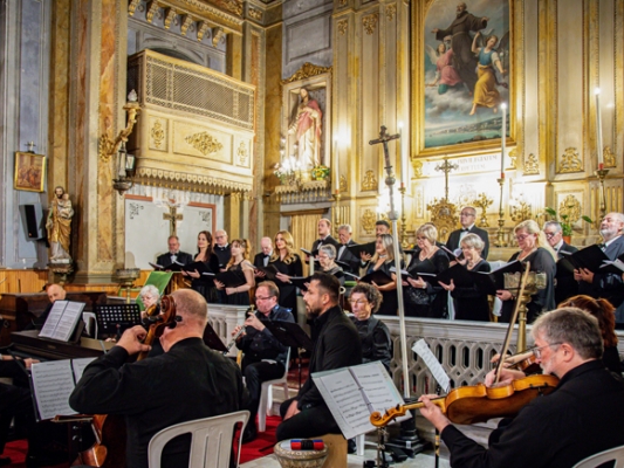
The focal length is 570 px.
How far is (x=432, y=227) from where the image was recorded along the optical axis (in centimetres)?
596

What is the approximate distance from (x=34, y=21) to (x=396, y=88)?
633cm

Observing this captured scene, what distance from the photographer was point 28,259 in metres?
9.41

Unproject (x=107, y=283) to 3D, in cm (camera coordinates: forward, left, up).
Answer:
(945, 336, -82)

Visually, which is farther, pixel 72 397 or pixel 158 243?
pixel 158 243

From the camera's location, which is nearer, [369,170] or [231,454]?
[231,454]

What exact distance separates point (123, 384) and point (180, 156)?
334 inches

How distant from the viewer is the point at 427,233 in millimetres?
5923

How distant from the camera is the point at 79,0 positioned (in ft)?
32.4

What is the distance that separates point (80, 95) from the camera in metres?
9.73

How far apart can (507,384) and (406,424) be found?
2.15m

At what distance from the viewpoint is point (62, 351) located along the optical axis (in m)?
4.49

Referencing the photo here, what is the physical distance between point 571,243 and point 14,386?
7323mm

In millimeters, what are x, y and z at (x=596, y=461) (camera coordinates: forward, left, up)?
(2006, -998, -799)

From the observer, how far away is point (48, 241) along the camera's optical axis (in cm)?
943

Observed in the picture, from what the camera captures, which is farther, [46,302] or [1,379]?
[46,302]

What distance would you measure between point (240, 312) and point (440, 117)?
19.0ft

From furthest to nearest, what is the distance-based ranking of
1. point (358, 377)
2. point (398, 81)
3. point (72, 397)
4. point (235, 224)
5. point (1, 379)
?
1. point (235, 224)
2. point (398, 81)
3. point (1, 379)
4. point (358, 377)
5. point (72, 397)

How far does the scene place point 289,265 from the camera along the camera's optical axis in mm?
7526

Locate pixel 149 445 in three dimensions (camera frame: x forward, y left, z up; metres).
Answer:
(2.38, 0.67, -0.87)

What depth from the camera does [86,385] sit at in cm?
234

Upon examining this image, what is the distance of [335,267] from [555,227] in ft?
7.62

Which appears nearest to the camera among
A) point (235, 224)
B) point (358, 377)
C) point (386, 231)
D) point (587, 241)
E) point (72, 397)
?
point (72, 397)
